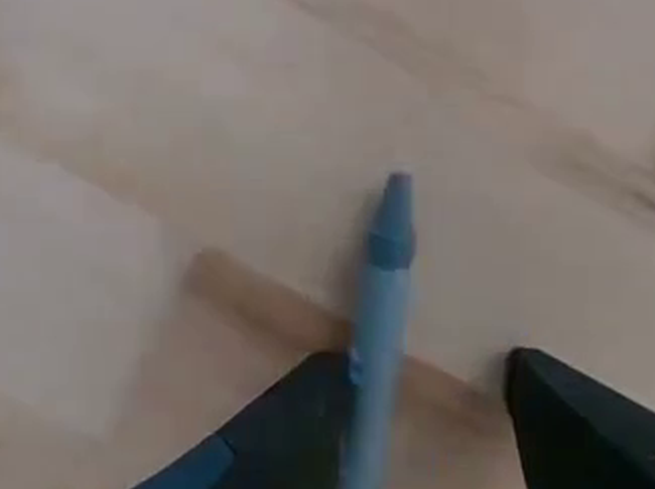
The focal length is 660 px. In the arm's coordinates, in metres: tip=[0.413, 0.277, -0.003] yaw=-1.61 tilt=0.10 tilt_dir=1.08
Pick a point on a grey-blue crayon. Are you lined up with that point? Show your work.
Grey-blue crayon: at (391, 240)
Going straight down, the gripper lands at: (437, 375)
Error right in the picture ≈ -0.008 m
Error up in the picture ≈ 0.025 m
Picture right, in the arm's axes = (cos(yaw), sin(yaw)) = (cos(-1.61), sin(-1.61)) = (-0.039, -0.999)
Picture up, in the arm's axes = (-sin(yaw), cos(yaw)) = (0.999, -0.039)
Move = error right × picture right + error up × picture up = -0.008 × (-0.039, -0.999) + 0.025 × (0.999, -0.039) = (0.025, 0.007) m
New position = tip + move = (0.413, 0.277) + (0.025, 0.007) = (0.438, 0.284) m
Length of the move = √(0.025² + 0.007²) = 0.026 m
Lined up (within 0.02 m)? 0.026 ≥ 0.02, so no
